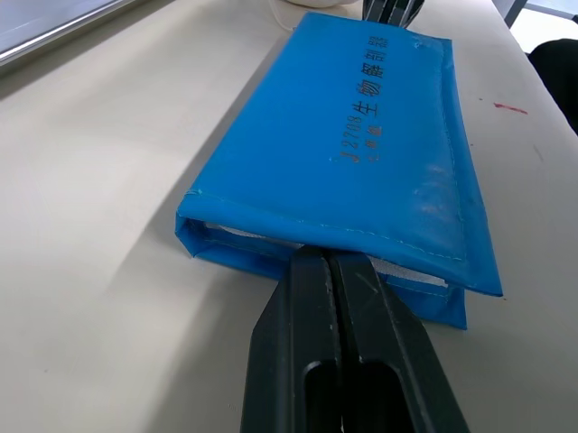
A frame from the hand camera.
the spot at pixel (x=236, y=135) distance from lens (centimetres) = 11
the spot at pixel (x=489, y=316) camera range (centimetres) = 11
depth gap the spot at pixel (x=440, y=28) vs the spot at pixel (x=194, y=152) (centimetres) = 16
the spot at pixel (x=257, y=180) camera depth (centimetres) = 10
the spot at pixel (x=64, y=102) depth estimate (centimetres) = 14
